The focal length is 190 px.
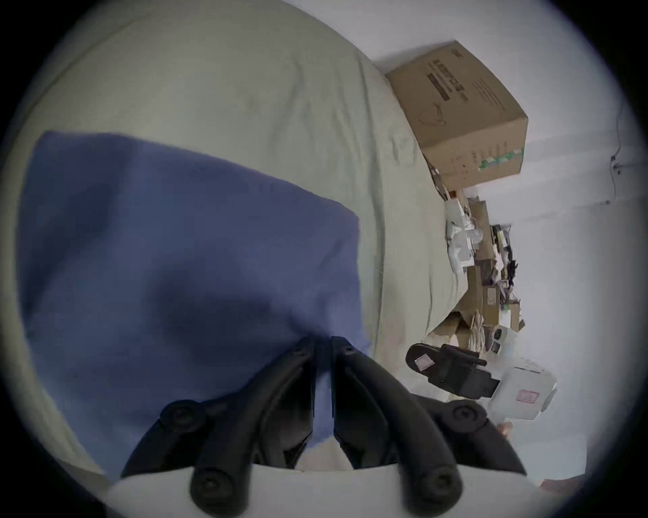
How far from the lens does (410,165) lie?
16.77 inches

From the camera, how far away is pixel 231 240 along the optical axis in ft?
0.372

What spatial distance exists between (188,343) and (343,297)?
0.130 meters

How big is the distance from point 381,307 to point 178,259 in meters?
0.216

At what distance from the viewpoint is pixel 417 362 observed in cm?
20.3

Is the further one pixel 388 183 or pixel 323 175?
pixel 388 183

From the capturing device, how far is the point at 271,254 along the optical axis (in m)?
0.133

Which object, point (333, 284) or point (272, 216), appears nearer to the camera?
point (272, 216)

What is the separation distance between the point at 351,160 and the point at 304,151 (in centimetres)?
8.1

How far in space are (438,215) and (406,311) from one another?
1.375ft

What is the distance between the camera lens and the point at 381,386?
6.0 cm

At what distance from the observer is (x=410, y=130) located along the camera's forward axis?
0.578 metres

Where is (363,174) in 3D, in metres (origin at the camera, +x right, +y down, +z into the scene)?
(0.055, -0.118, 0.246)

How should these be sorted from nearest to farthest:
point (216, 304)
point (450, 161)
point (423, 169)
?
point (216, 304) < point (423, 169) < point (450, 161)

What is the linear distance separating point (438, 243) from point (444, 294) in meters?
0.142

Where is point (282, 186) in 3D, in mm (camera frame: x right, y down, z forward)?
(-34, -60, 148)

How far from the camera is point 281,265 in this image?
0.138 m

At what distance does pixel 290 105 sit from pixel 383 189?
184 mm

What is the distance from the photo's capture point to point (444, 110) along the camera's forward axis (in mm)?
511

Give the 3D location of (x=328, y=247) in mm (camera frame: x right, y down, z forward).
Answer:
(4, -11, 172)

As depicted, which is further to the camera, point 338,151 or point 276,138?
point 338,151

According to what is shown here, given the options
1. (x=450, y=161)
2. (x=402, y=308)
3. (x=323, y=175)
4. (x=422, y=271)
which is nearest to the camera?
(x=323, y=175)

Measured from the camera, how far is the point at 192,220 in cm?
9.6
